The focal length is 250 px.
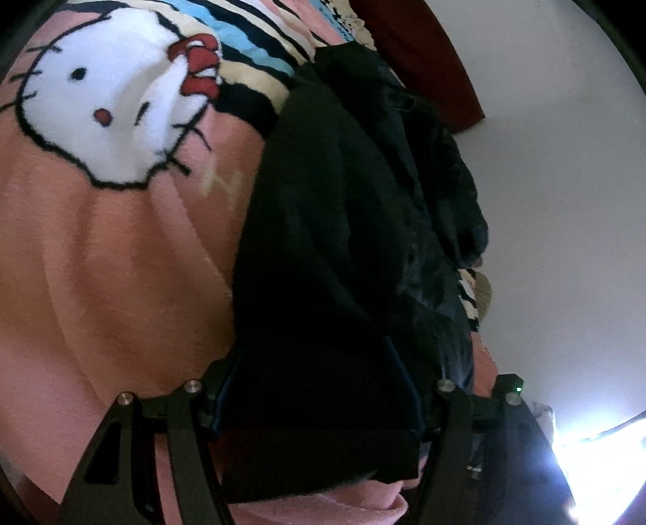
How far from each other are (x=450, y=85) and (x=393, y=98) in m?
1.693

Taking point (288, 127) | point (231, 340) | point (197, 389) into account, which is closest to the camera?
point (197, 389)

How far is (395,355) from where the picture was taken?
97 mm

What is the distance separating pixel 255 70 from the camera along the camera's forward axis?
0.499 ft

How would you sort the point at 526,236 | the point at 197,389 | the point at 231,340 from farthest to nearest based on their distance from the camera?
the point at 526,236 > the point at 231,340 > the point at 197,389

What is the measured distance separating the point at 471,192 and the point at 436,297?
0.675ft

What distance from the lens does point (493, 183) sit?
3.950 ft

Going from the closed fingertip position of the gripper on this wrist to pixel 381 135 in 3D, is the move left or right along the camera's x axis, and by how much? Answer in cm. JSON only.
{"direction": "right", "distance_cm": 6.8}

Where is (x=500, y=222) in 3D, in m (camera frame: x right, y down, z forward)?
(1.019, -0.282, 1.097)

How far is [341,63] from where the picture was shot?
8.39 inches

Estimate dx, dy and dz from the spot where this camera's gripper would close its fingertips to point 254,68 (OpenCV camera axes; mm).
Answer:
(-56, -210, 23)

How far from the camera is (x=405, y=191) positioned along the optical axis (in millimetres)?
263

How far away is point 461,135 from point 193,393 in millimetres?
2201

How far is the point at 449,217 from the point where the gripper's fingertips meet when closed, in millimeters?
269

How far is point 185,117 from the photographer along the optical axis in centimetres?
9.8

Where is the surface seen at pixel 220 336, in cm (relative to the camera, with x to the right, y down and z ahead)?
(-4.5, 2.9, 10.3)

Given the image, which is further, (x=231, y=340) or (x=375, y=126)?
(x=375, y=126)

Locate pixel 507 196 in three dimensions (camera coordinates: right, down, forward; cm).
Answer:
(112.1, -45.0, 110.5)

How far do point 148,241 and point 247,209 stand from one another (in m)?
0.052

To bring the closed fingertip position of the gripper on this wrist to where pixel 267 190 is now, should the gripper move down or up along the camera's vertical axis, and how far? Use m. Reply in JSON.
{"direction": "up", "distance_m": 0.077}

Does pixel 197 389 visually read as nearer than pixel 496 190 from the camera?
Yes

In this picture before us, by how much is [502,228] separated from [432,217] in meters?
1.177

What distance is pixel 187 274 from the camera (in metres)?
0.096

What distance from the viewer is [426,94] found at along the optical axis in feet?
4.264

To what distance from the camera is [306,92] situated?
0.545 ft

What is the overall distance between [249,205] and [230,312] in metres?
0.054
